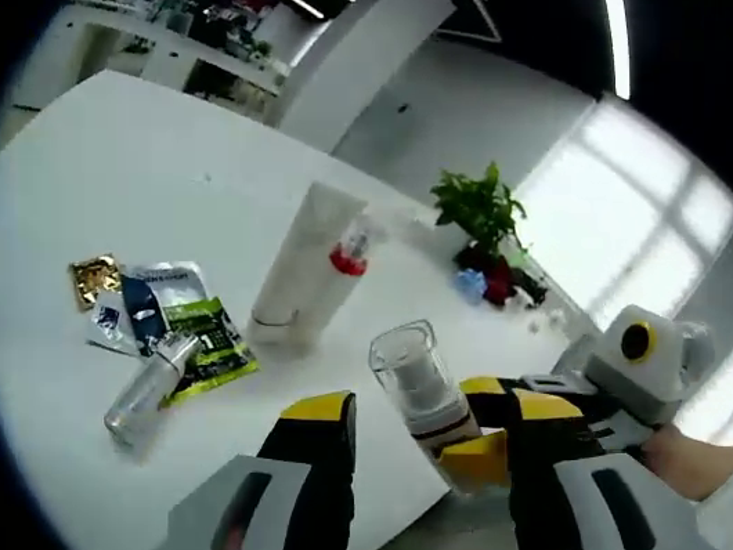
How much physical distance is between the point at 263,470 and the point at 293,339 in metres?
0.273

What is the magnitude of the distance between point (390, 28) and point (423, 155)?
1.369m

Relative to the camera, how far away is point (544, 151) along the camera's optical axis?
1.975m

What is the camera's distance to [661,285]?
1.294 m

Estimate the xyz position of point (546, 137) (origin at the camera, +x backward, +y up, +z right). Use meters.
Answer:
(-1.957, 1.201, 1.493)

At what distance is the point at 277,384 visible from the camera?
0.278m

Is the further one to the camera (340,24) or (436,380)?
(340,24)

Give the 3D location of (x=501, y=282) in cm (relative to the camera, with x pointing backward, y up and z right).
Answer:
(-96.9, -2.9, 47.9)

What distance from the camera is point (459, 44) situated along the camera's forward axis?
2567mm

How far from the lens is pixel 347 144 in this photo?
341.1cm

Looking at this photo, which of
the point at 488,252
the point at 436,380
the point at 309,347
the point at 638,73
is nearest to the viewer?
the point at 436,380

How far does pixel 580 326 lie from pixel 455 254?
54.56 inches

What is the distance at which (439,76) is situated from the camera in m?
2.691

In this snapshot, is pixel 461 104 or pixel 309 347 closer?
pixel 309 347

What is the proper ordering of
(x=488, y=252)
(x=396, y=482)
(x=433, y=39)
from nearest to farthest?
(x=396, y=482)
(x=488, y=252)
(x=433, y=39)

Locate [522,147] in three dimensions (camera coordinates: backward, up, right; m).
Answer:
(-2.102, 1.125, 1.304)

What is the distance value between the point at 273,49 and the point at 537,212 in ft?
16.991

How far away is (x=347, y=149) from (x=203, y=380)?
140.71 inches

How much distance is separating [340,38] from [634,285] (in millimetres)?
3169

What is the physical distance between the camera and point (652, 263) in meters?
1.363

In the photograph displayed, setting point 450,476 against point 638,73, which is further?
point 638,73

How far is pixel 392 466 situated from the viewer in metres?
0.266

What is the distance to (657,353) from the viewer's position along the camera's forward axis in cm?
10.2
